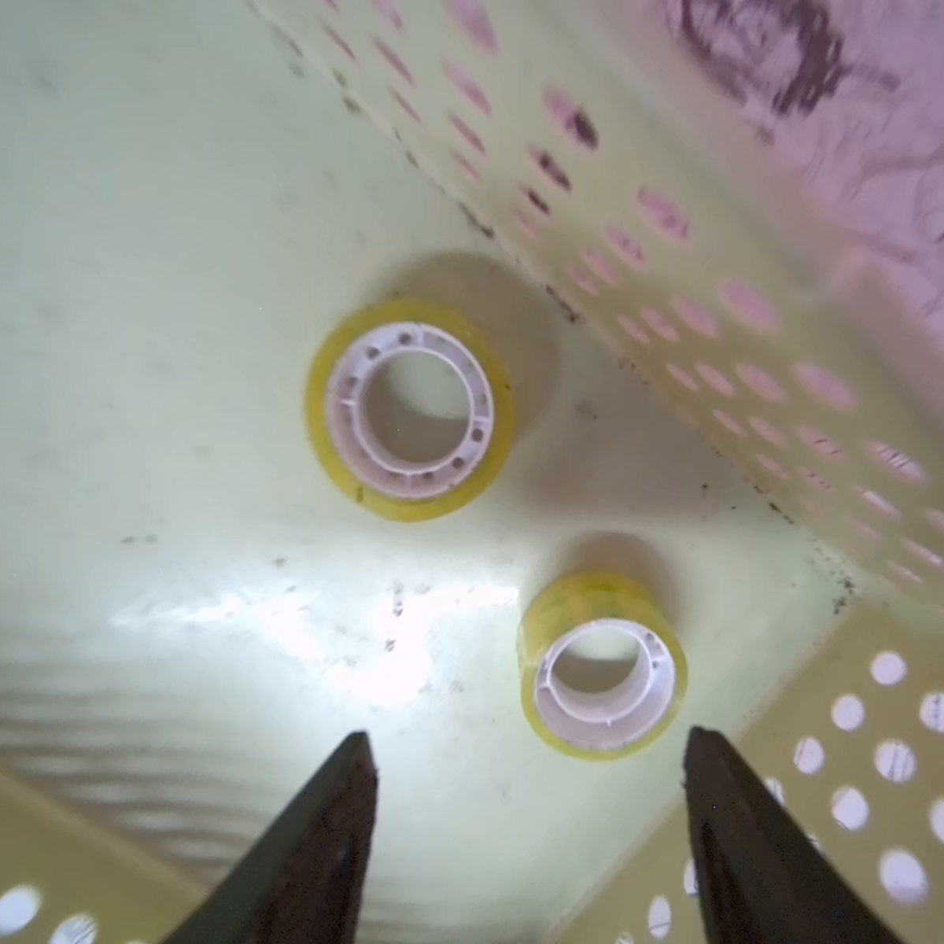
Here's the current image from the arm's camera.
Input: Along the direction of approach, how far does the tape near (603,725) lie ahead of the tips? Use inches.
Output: 1.5 in ahead.
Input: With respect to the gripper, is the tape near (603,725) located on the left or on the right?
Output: Right, no doubt.
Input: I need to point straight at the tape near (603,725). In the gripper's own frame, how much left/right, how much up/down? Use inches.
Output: It's 0.7 in to the right and 1.4 in down.
